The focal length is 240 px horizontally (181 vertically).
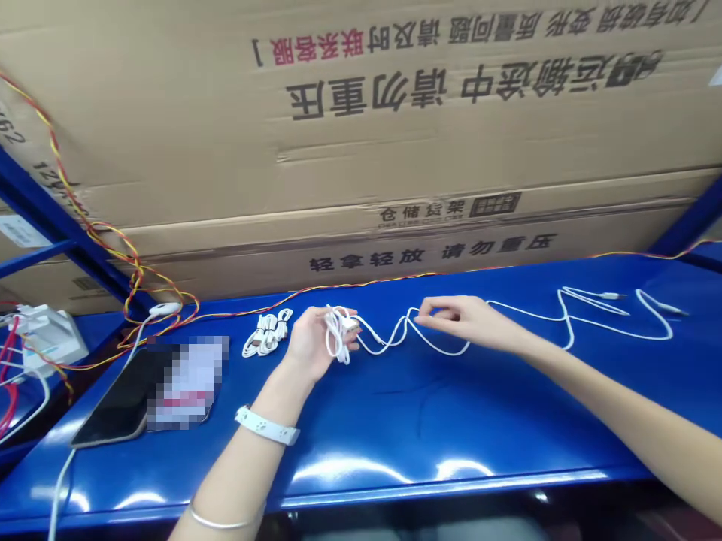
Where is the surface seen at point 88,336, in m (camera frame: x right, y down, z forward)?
(-0.578, 0.188, 0.435)

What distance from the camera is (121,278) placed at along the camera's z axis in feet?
1.363

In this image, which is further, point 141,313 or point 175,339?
point 141,313

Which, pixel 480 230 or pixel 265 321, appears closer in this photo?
pixel 265 321

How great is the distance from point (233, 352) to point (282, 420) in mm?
191

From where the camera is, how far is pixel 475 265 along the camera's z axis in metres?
0.562

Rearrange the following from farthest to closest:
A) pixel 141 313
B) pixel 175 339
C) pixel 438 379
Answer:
pixel 141 313 → pixel 175 339 → pixel 438 379

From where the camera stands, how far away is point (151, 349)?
346mm

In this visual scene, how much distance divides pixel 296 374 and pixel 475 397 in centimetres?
21.9

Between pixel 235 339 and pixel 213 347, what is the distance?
3.7 cm

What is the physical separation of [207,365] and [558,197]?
0.698 m

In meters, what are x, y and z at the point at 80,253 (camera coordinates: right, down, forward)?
(-0.503, -0.041, 0.365)

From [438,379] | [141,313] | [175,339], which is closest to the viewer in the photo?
[438,379]

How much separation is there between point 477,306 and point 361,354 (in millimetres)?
186

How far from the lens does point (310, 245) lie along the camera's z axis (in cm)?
43.2

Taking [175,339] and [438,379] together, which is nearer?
[438,379]

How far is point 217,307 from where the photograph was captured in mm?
471

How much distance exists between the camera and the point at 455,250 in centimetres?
50.9

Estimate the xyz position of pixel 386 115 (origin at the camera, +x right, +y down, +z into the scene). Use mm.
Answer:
(29, -256, 304)

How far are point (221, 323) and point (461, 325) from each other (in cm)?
41.4

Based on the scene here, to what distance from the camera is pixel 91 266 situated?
0.386m

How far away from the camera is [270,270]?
0.455 m

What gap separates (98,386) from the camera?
309 mm
